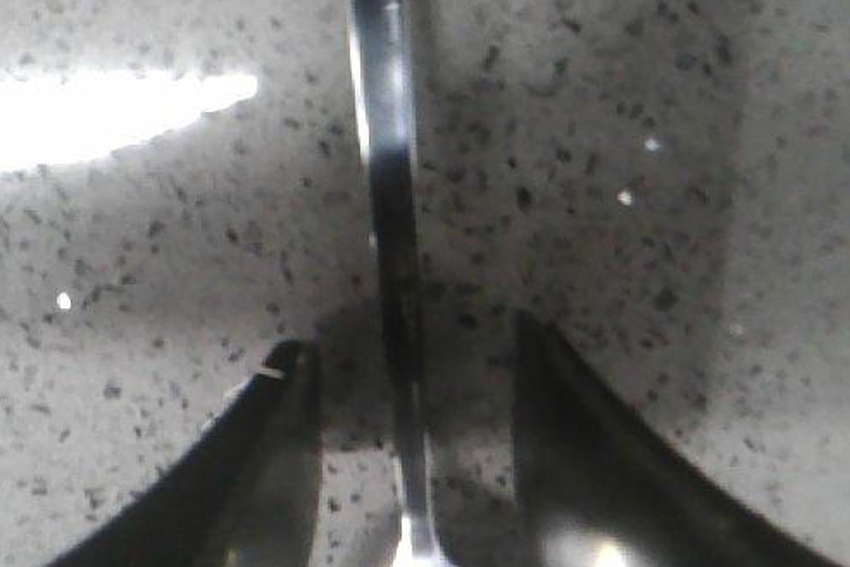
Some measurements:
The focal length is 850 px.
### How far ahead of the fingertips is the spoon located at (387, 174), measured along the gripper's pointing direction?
The spoon located at (387, 174): 1.2 cm.

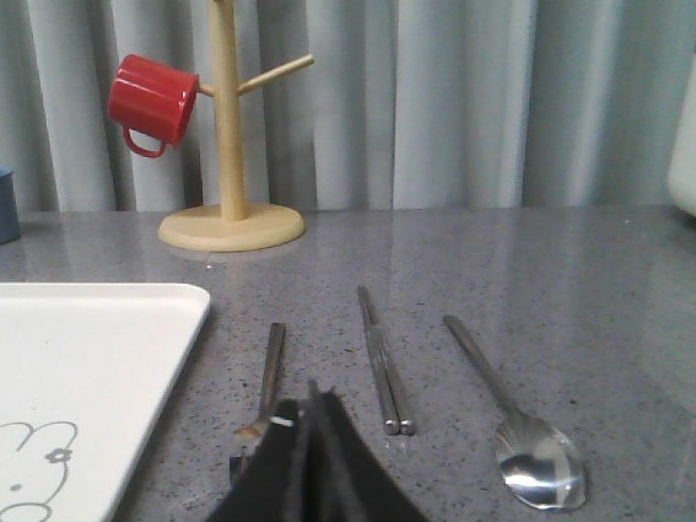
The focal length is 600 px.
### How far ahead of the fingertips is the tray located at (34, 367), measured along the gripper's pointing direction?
The tray located at (34, 367): 21.7 cm.

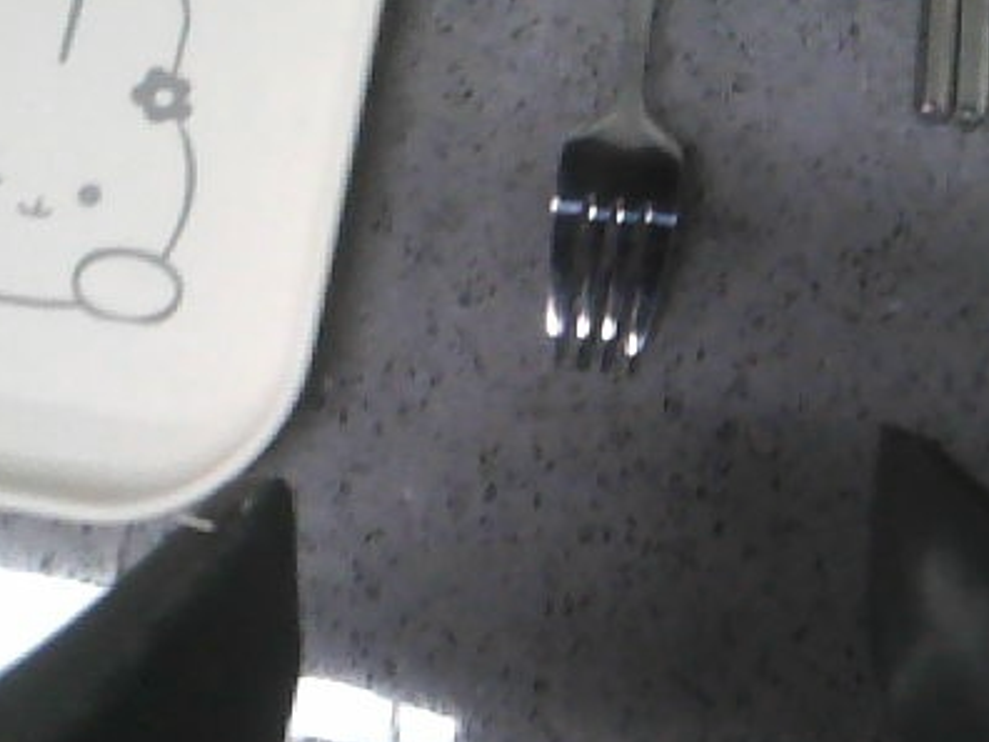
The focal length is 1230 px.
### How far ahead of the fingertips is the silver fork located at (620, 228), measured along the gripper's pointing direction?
The silver fork located at (620, 228): 12.5 cm.

